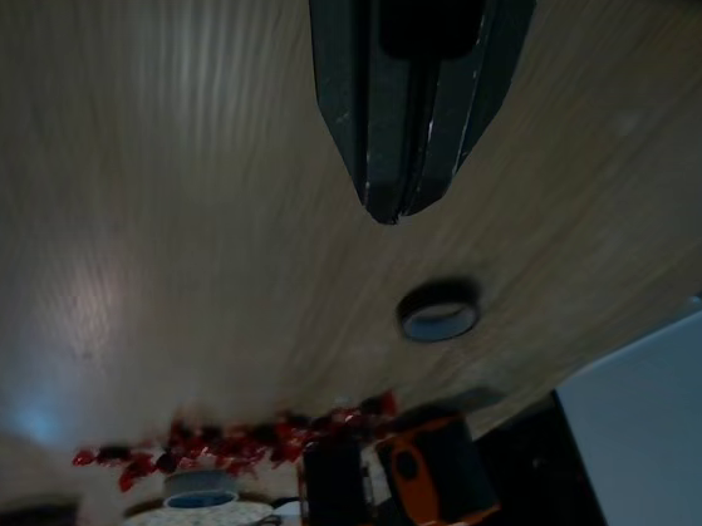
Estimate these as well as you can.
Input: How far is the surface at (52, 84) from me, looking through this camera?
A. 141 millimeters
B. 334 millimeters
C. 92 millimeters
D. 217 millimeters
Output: A. 141 millimeters
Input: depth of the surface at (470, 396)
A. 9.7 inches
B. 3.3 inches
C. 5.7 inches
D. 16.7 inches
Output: D. 16.7 inches
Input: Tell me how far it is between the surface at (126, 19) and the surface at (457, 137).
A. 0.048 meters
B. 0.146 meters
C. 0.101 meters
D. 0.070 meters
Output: C. 0.101 meters
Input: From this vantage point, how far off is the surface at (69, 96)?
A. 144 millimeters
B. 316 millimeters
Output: A. 144 millimeters
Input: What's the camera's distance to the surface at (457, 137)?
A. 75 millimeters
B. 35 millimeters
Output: A. 75 millimeters
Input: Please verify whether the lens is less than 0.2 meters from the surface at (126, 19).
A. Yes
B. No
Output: A. Yes
